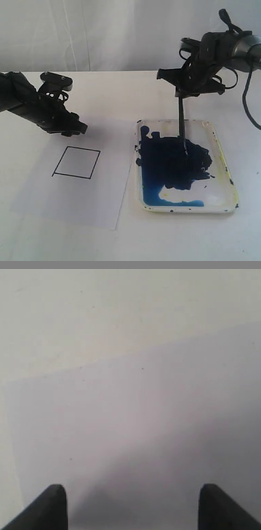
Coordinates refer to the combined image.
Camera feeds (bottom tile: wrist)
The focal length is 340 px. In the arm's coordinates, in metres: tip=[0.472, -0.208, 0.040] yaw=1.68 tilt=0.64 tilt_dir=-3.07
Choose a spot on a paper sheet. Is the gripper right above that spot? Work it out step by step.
Paper sheet: pixel (199, 407)
Spot straight below the gripper: (131, 509)
Error right in the image ≈ 0.029 m
Error up in the image ≈ 0.042 m
Image right, in the arm's axes = (cos(yaw), sin(yaw)) = (cos(1.68), sin(1.68)) = (-0.109, 0.994)
Image up, in the arm's axes = (-sin(yaw), cos(yaw)) = (-0.994, -0.109)
Move = error right × image right + error up × image up = 0.029 × (-0.109, 0.994) + 0.042 × (-0.994, -0.109) = (-0.045, 0.024) m
New position = tip + move = (0.472, -0.208) + (-0.045, 0.024) = (0.427, -0.184) m
Distance to move = √((-0.045)² + 0.024²) = 0.051 m
Lined up (within 0.02 m)? 0.051 ≥ 0.02, so no
